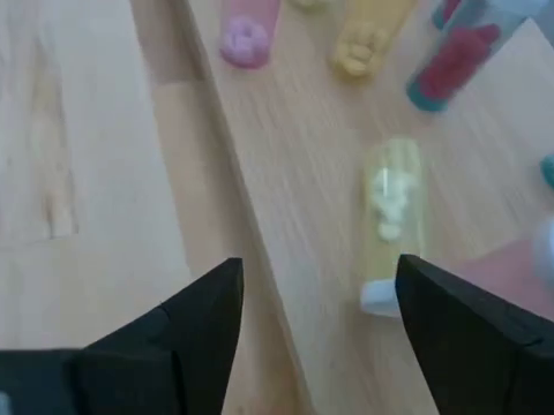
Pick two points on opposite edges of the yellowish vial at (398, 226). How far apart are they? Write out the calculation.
Actual size ~ 2.5 cm
Edges: (364, 225), (423, 228)
Size in pixels = sqrt((423 - 364)**2 + (228 - 225)**2) = 59 px
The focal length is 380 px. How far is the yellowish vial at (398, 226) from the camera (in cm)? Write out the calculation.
Depth = focal length * actual size / size in pixels = 380 * 2.5 / 59 = 16.1 cm
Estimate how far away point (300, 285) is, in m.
0.132
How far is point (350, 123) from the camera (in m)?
0.165
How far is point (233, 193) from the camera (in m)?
0.191
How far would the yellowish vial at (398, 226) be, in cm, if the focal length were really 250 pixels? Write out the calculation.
Depth = focal length * actual size / size in pixels = 250 * 2.5 / 59 = 10.6 cm
